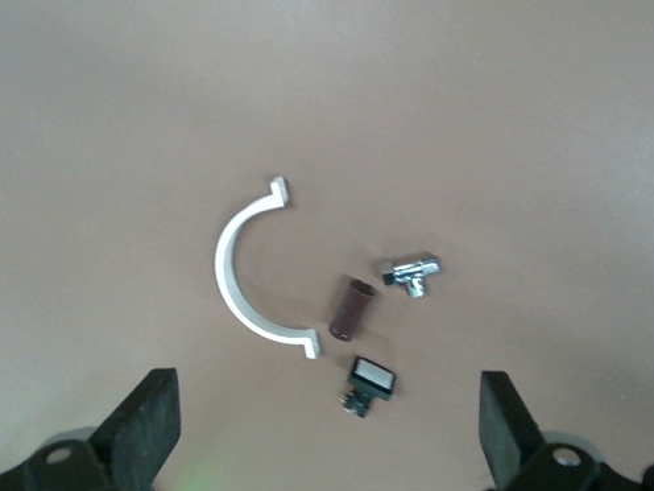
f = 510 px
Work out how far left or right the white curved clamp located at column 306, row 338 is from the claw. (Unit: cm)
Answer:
5.0 centimeters left
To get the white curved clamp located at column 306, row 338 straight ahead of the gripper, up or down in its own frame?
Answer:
down
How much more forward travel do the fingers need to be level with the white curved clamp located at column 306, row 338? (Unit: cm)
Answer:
38.2 centimeters
